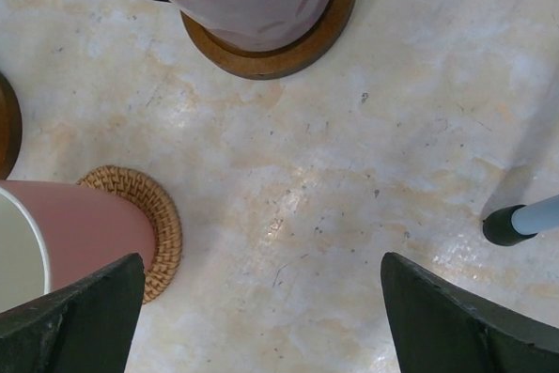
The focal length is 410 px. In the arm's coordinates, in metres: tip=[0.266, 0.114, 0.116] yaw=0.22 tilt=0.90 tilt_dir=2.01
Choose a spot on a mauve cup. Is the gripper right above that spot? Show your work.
Mauve cup: at (13, 238)
Going straight down, the gripper lands at: (309, 240)
Offset right in the picture ≈ -0.152 m
Offset up in the picture ≈ 0.002 m
Picture right, in the arm's axes = (cos(yaw), sin(yaw)) = (cos(0.22), sin(0.22)) = (0.976, 0.218)
Picture up, in the arm's axes = (-sin(yaw), cos(yaw)) = (-0.218, 0.976)
Move = offset right × picture right + offset up × picture up = -0.152 × (0.976, 0.218) + 0.002 × (-0.218, 0.976) = (-0.149, -0.031) m
Goal = tip + move = (0.266, 0.114) + (-0.149, -0.031) = (0.117, 0.083) m
Distance to move = √((-0.149)² + (-0.031)²) = 0.152 m
Lined up (within 0.02 m)? 0.152 ≥ 0.02, so no
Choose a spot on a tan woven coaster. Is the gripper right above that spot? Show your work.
Tan woven coaster: at (127, 183)
Going straight down, the gripper lands at: (309, 240)
Offset right in the picture ≈ -0.124 m
Offset up in the picture ≈ 0.035 m
Picture right, in the arm's axes = (cos(yaw), sin(yaw)) = (cos(0.22), sin(0.22)) = (0.976, 0.218)
Picture up, in the arm's axes = (-sin(yaw), cos(yaw)) = (-0.218, 0.976)
Move = offset right × picture right + offset up × picture up = -0.124 × (0.976, 0.218) + 0.035 × (-0.218, 0.976) = (-0.129, 0.007) m
Goal = tip + move = (0.266, 0.114) + (-0.129, 0.007) = (0.137, 0.121) m
Distance to move = √((-0.129)² + 0.007²) = 0.129 m
Lined up (within 0.02 m)? 0.129 ≥ 0.02, so no
